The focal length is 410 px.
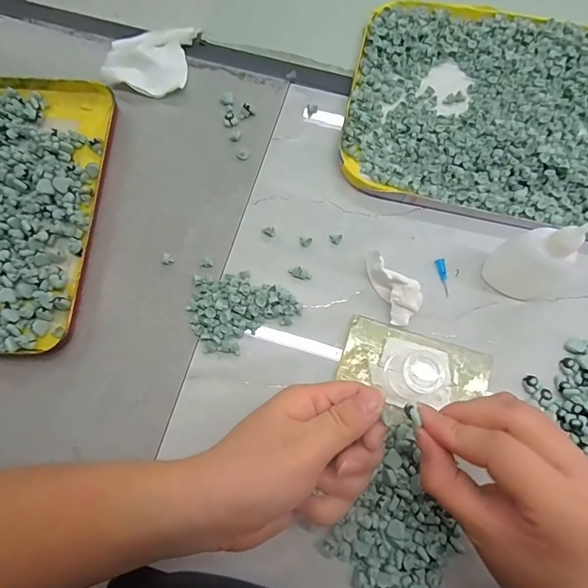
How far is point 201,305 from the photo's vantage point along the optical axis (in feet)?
1.027

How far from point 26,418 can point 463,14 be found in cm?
50.6

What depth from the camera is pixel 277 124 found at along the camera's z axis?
0.362 m

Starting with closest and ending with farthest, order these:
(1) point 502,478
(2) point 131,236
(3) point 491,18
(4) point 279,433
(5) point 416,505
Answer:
1. (1) point 502,478
2. (4) point 279,433
3. (5) point 416,505
4. (2) point 131,236
5. (3) point 491,18

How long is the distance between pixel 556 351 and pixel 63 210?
0.398m

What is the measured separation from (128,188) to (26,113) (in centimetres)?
11.4

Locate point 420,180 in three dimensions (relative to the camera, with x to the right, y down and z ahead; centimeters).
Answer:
(10.4, -9.3, 33.4)

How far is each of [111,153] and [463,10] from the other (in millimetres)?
347

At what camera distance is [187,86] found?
36.9cm

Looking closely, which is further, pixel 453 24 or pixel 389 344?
pixel 453 24

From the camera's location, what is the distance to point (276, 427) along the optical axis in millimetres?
213

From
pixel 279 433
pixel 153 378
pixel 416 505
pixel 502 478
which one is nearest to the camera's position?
pixel 502 478

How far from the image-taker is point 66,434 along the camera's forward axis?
0.965 feet

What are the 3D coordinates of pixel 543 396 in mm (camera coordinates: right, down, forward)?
(180, 74, 293)

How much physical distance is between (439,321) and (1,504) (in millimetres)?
299

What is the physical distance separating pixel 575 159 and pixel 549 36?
12.6 cm

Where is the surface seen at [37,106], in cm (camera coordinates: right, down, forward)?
(-22.6, -16.5, 35.7)

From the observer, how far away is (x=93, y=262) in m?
0.332

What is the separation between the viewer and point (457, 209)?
0.329m

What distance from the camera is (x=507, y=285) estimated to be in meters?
0.309

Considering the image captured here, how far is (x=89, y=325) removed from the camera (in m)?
0.318

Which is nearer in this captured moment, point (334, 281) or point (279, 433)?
point (279, 433)
